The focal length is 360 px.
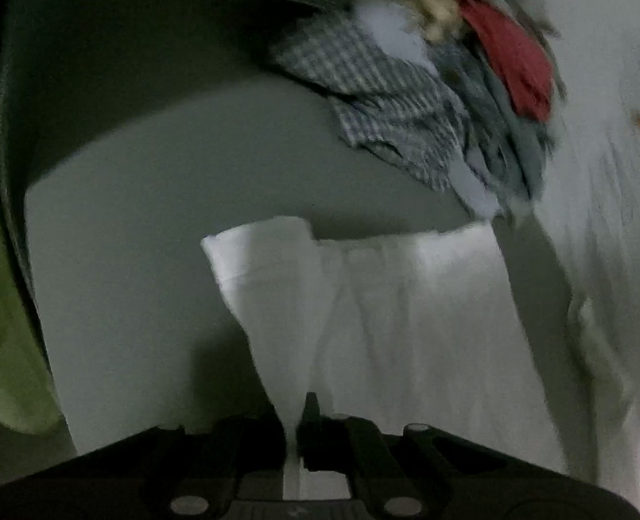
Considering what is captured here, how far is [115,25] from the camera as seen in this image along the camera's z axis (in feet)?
0.768

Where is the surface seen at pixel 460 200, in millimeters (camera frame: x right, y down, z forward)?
(160, -71, 384)

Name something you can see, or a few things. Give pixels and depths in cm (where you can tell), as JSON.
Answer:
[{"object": "grey desk", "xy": [141, 254], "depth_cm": 16.5}, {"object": "white patterned sheet", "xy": [611, 157]}]

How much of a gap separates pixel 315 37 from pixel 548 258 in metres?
0.495

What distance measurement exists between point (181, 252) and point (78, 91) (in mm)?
148

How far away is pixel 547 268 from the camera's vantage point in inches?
19.43

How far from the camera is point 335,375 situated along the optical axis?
18.3cm

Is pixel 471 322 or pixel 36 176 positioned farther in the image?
pixel 471 322

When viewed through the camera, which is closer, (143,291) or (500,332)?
(143,291)

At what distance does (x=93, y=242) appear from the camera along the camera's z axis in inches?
6.08

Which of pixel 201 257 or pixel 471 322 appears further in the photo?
pixel 471 322

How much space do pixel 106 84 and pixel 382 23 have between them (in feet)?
0.813

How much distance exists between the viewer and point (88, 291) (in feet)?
0.471

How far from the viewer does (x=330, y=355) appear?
0.612 ft

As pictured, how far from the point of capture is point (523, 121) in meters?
0.377

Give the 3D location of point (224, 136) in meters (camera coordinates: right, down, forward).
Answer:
(-0.064, -0.087, 0.232)

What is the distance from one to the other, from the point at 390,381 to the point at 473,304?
0.413 feet

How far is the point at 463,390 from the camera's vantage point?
0.234 m
